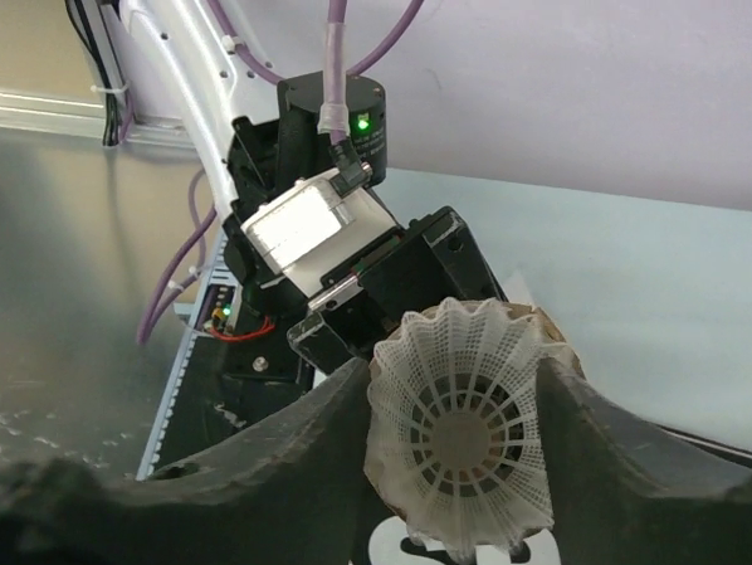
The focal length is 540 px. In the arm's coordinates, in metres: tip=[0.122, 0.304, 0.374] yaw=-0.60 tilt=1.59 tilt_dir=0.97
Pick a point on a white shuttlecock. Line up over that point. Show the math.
White shuttlecock: pixel (454, 466)
Where the gripper would land: (444, 390)
Error right in the image: about 0.005 m
Error up in the image: about -0.017 m
Image right, in the arm's axes = (cos(yaw), sin(yaw)) = (cos(-0.60), sin(-0.60)) = (0.825, -0.565)
Image up, in the arm's axes = (-sin(yaw), cos(yaw)) = (0.565, 0.825)
Move = error right * image right + error up * image up = 0.005 * (0.825, -0.565) + (-0.017) * (0.565, 0.825) = (-0.005, -0.017) m
Target = tip + move = (0.122, 0.304) + (-0.005, -0.017) = (0.117, 0.287) m
Distance to move = sqrt((-0.005)^2 + (-0.017)^2) = 0.018 m
Already lined up (within 0.02 m)? 0.018 < 0.02, so yes
